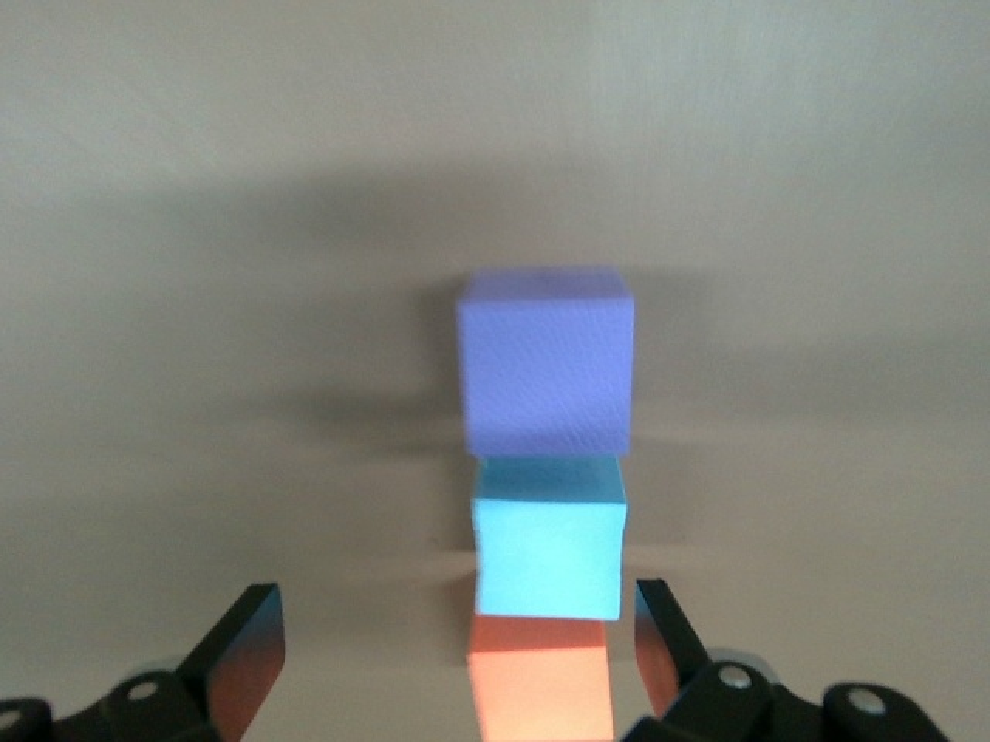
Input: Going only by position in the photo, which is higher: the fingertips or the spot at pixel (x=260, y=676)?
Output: The fingertips.
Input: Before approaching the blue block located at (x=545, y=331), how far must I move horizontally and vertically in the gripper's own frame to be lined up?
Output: Right by 2.8 centimeters; up by 6.8 centimeters.
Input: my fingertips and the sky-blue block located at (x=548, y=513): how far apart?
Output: 6.9 centimeters.
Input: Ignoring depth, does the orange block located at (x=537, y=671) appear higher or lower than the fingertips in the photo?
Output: Lower.
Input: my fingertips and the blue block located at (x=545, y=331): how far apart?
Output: 9.7 centimeters.
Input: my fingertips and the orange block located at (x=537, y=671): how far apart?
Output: 14.4 centimeters.
